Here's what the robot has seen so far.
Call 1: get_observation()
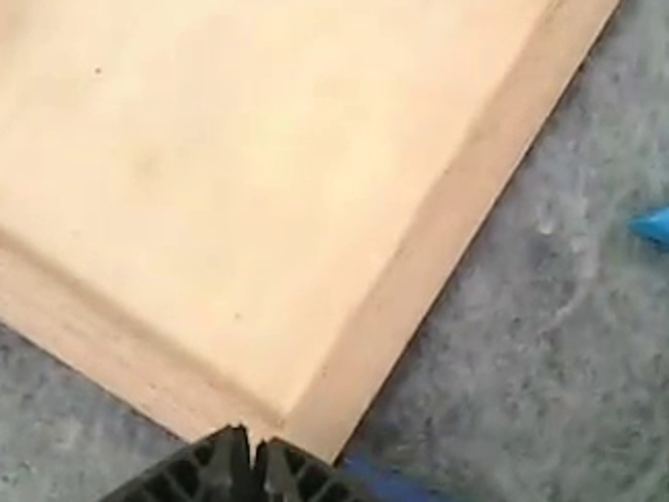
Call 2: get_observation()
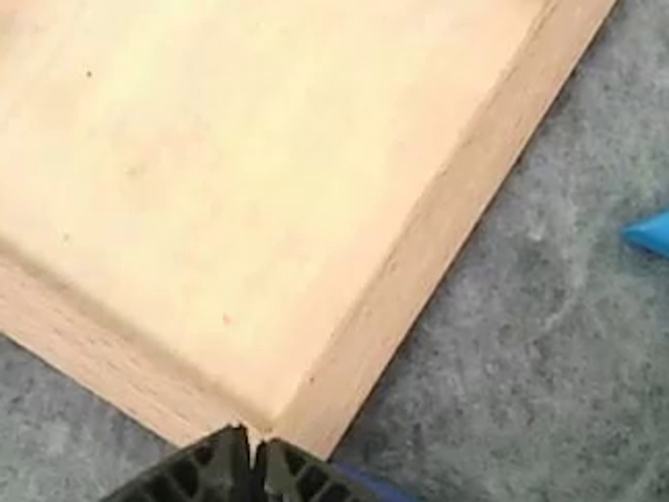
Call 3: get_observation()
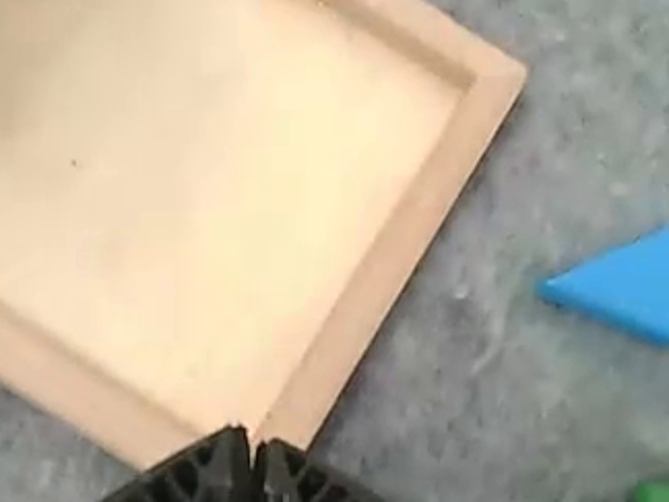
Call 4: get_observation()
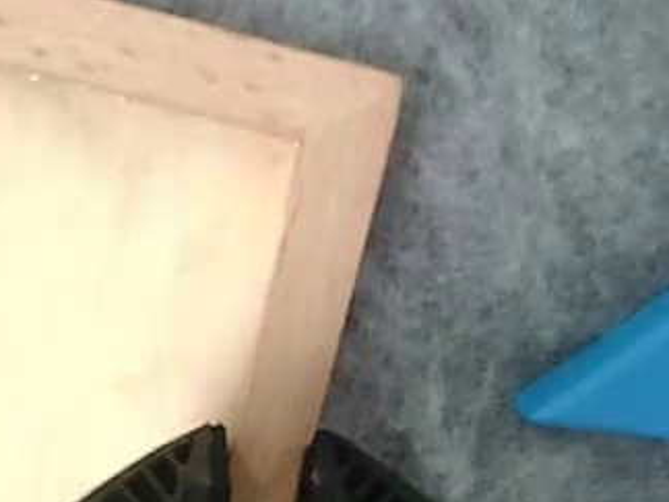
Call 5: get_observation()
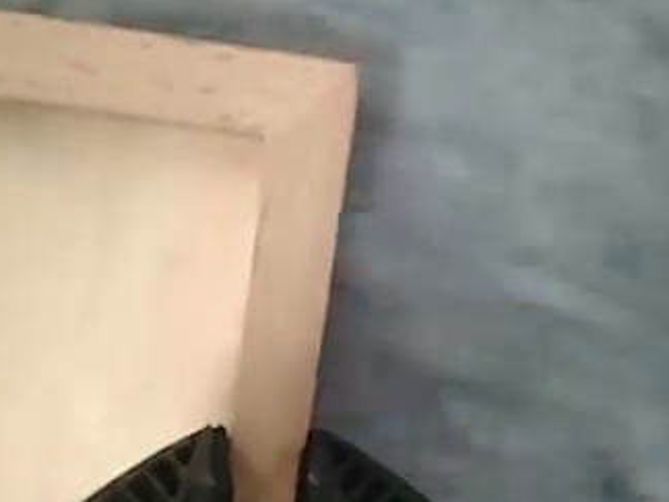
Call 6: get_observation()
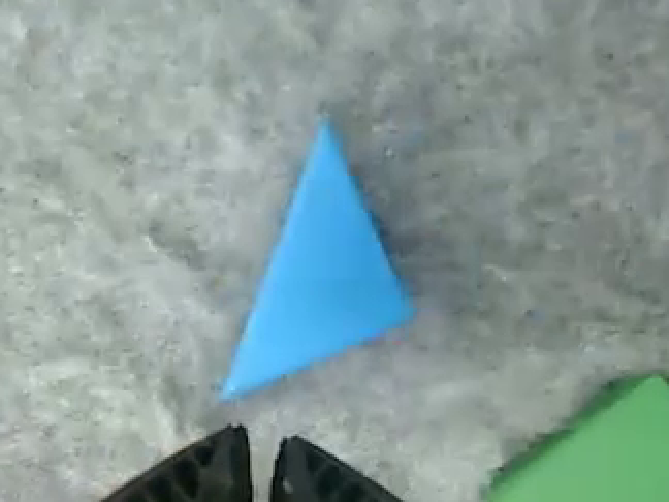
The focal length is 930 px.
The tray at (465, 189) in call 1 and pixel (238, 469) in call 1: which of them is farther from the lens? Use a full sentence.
Depth comparison of the tray at (465, 189) in call 1 and pixel (238, 469) in call 1: the farther is the tray at (465, 189) in call 1.
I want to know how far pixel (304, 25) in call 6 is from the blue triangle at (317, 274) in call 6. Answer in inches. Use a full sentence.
The direct distance between pixel (304, 25) in call 6 and the blue triangle at (317, 274) in call 6 works out to 1.7 inches.
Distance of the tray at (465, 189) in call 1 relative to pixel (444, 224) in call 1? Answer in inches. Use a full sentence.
The direct distance between pixel (444, 224) in call 1 and the tray at (465, 189) in call 1 works out to 0.3 inches.
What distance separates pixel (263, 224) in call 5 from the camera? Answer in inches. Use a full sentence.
The depth at pixel (263, 224) in call 5 is 4.6 inches.
